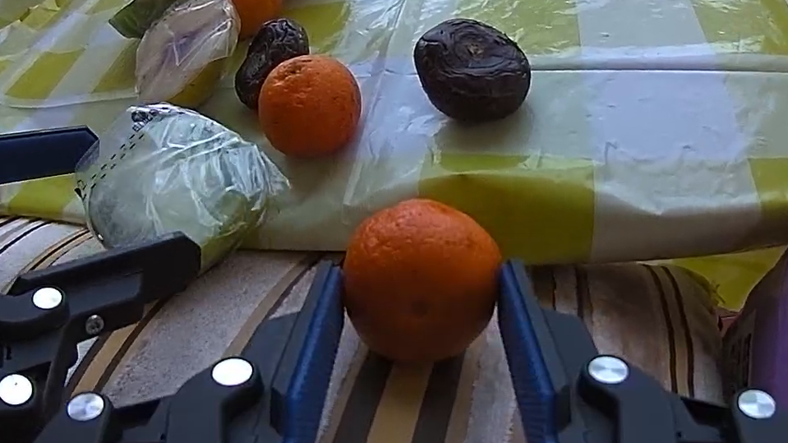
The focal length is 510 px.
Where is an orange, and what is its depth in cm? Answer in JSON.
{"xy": [422, 265], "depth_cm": 11.1}
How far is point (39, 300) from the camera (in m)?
0.085
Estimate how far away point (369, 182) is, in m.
0.172
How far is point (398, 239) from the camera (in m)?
0.114
